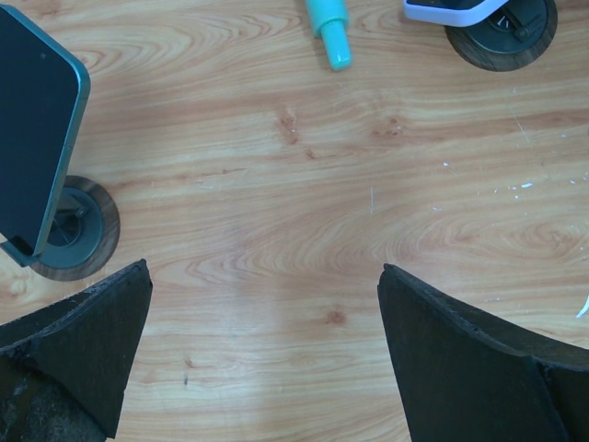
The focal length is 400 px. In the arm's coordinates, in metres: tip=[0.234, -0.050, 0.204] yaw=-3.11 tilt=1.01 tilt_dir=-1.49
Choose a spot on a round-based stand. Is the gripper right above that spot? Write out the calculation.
Round-based stand: pixel (83, 239)
Spot straight below the gripper: (280, 272)
Gap right in the picture ≈ -0.170 m
Gap up in the picture ≈ 0.025 m
Picture right, in the arm's axes = (cos(yaw), sin(yaw)) = (cos(-3.11), sin(-3.11)) = (-1.000, -0.032)
Picture up, in the arm's axes = (-sin(yaw), cos(yaw)) = (0.032, -1.000)
Move = gap right × picture right + gap up × picture up = -0.170 × (-1.000, -0.032) + 0.025 × (0.032, -1.000) = (0.171, -0.020) m
Target = tip + move = (0.234, -0.050) + (0.171, -0.020) = (0.405, -0.070) m
Distance to move = √(0.171² + (-0.020)²) = 0.172 m
Lined up (within 0.02 m)? 0.172 ≥ 0.02, so no
